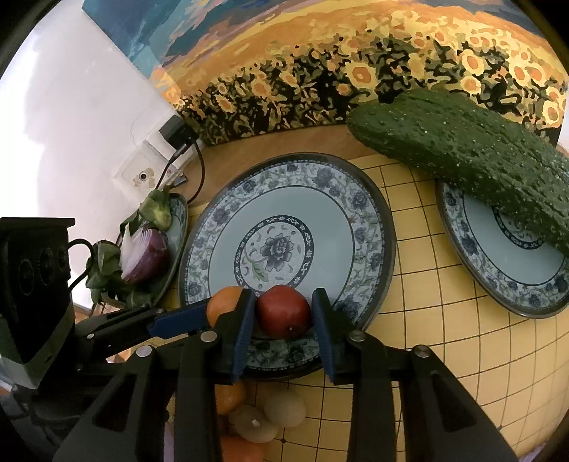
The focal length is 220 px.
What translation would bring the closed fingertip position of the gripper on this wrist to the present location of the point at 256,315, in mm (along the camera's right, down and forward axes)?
(-18, 9, -8)

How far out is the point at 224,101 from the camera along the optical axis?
9.21 inches

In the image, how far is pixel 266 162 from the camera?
0.636ft

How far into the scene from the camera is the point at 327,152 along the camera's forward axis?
0.202 m

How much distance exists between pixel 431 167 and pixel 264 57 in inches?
7.25

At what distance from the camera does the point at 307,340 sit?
11.9 cm

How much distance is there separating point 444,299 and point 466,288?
1.6 centimetres

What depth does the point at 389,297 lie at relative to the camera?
0.116 m

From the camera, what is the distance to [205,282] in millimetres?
181

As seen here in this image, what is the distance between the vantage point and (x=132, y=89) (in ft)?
0.715

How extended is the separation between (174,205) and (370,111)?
10.24 inches

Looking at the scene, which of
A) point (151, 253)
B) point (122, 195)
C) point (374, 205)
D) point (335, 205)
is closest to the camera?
point (374, 205)

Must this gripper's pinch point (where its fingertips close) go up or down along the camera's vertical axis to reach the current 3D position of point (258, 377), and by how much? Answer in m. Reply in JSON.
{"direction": "down", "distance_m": 0.047}

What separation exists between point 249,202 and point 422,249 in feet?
0.497

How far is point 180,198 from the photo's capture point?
25.5 centimetres

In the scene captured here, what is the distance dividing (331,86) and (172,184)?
0.933 feet

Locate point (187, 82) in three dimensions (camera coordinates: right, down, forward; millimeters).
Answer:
(-130, -207, 214)

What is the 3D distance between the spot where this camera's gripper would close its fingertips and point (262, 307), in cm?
1.8

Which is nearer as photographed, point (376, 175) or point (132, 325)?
point (132, 325)

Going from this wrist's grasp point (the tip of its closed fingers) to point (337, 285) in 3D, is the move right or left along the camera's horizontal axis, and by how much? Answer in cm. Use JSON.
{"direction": "right", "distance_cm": 3.1}

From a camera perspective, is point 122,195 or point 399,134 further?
point 122,195

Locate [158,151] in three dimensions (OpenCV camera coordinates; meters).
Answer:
(-0.218, -0.149, 0.310)

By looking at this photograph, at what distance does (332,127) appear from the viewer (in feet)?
0.712

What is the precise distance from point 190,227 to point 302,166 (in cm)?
14.8

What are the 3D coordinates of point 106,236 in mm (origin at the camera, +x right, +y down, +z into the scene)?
(-354, -3, 325)

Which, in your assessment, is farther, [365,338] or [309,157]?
[309,157]

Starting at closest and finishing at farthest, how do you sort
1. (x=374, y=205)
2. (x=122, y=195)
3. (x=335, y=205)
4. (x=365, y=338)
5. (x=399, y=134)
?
(x=365, y=338), (x=399, y=134), (x=374, y=205), (x=335, y=205), (x=122, y=195)
